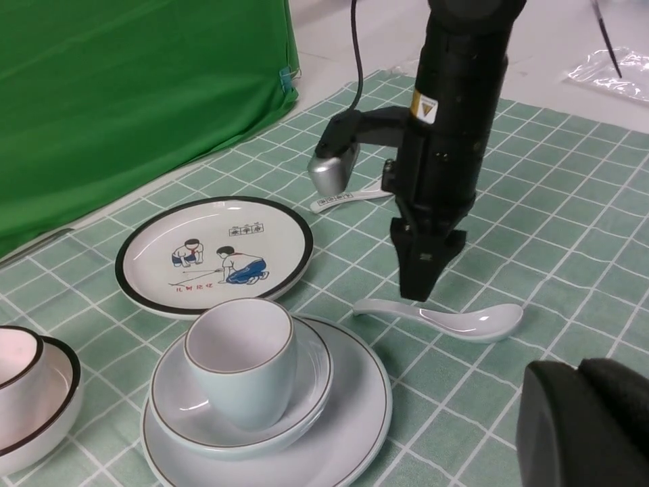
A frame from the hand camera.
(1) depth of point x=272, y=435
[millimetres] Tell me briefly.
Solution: Point x=272, y=435 has a depth from the camera of 414 millimetres.
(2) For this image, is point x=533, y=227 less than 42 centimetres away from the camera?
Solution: No
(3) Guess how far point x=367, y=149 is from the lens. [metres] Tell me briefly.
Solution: The distance from the camera to point x=367, y=149 is 0.798 metres.
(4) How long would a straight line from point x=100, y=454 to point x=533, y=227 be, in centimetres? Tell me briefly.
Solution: The vector from point x=100, y=454 to point x=533, y=227 has a length of 46.0 centimetres.
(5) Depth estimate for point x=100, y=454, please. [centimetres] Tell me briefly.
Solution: Seen from the camera, point x=100, y=454 lies at a depth of 43.7 centimetres.
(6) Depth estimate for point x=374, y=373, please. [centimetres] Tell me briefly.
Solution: The camera sees point x=374, y=373 at a depth of 46.2 centimetres.
